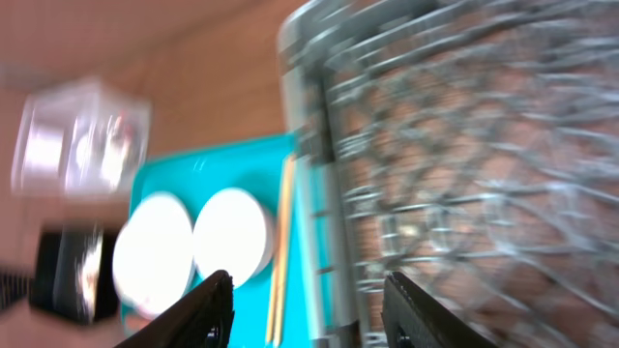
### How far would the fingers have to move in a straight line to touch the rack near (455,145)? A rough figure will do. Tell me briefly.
Distance from the fingertips to the rack near (455,145): 28 centimetres.

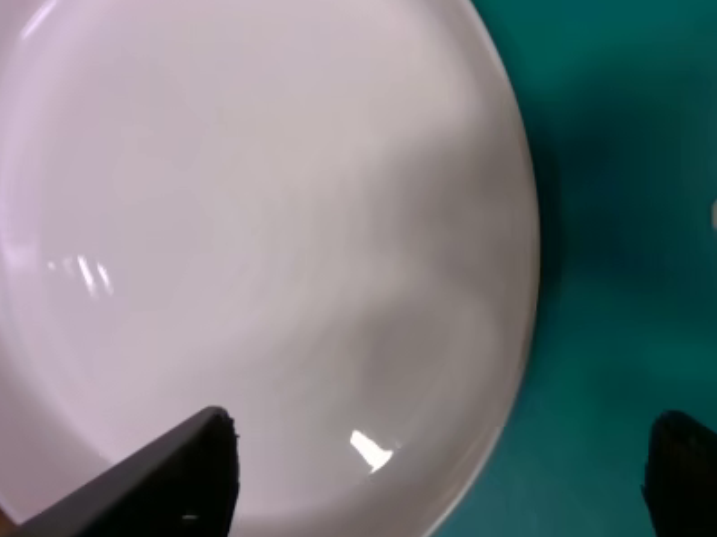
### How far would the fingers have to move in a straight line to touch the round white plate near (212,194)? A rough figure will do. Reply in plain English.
Distance from the fingertips to the round white plate near (212,194): 10 centimetres.

